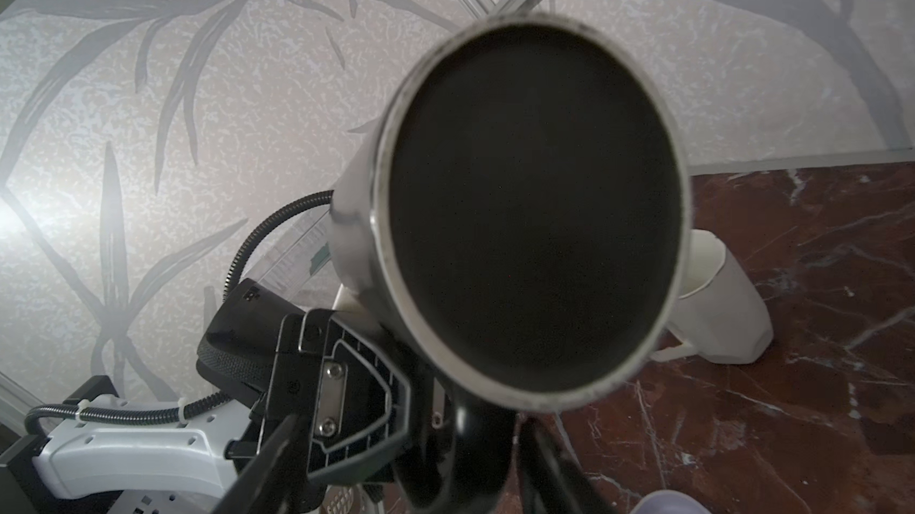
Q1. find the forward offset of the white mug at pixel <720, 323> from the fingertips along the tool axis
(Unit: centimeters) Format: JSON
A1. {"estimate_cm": 18.7}

